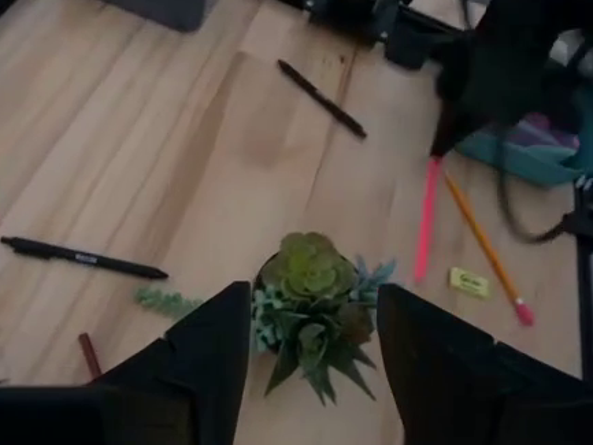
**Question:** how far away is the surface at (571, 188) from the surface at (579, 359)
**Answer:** Approximately 0.23 metres

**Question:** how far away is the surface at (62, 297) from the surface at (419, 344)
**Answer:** Approximately 0.37 metres

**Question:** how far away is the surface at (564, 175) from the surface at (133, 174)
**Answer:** Approximately 0.50 metres

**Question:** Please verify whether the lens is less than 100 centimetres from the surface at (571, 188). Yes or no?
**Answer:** Yes

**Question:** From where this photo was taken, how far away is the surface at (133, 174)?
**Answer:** Approximately 0.44 metres

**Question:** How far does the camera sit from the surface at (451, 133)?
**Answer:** Approximately 0.44 metres

